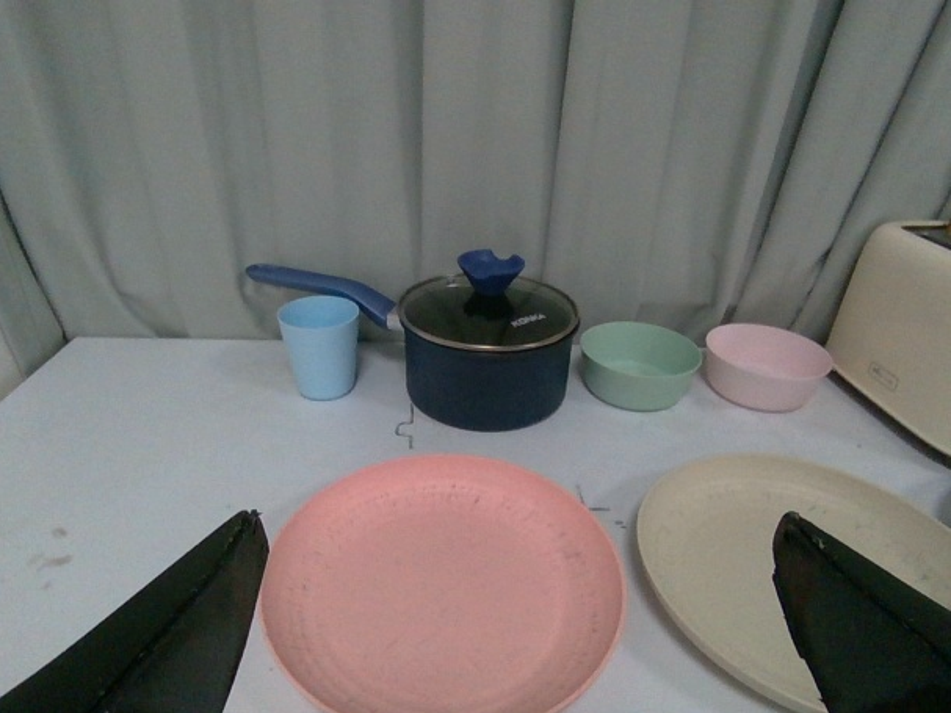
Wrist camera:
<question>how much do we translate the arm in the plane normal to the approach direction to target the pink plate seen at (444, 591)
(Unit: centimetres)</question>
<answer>Left 1 cm; down 26 cm</answer>
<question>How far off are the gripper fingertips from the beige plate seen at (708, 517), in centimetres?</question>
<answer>42 cm</answer>
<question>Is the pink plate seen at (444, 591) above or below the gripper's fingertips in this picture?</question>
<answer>Below</answer>
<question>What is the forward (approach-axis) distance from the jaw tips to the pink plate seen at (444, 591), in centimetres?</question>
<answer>21 cm</answer>
